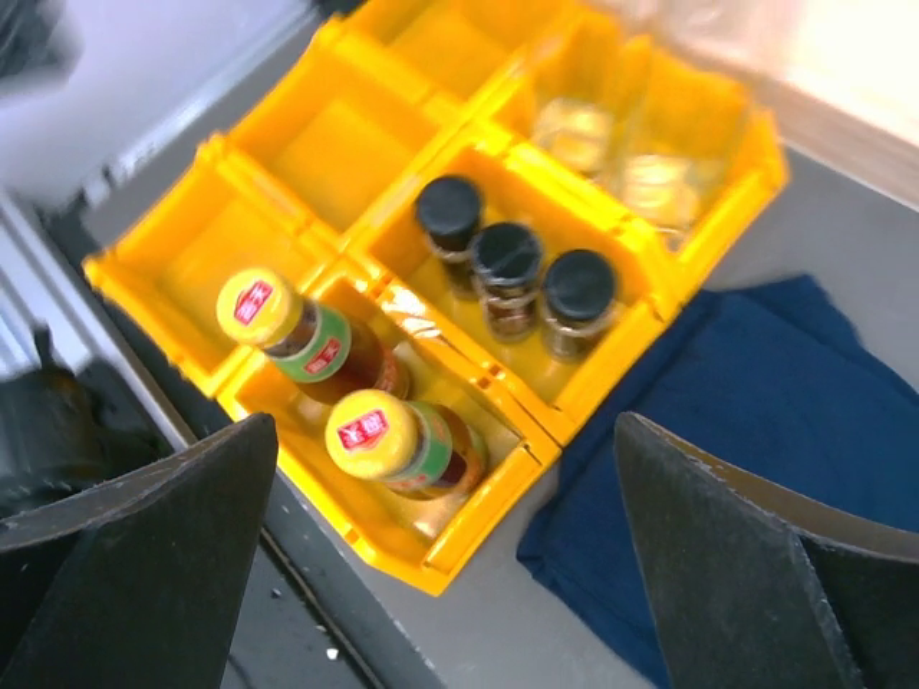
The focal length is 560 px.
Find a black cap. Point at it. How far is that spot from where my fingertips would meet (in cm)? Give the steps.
Where the fingertips would meet: pixel (445, 425), depth ≈ 14.9 cm
Black cap: pixel (448, 207), depth ≈ 32.1 cm
Ahead = object depth − fingertip depth = 32.1 − 14.9 = 17.2 cm
Right of the fingertips ≈ -0.2 cm
Down from the fingertips ≈ -10.1 cm
Straight-line distance = √(ahead² + right² + down²) = √(17.2² + (-0.2)² + (-10.1)²) = 19.9 cm
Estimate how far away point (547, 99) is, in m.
0.401
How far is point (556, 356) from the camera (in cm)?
38.6
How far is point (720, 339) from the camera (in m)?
0.355
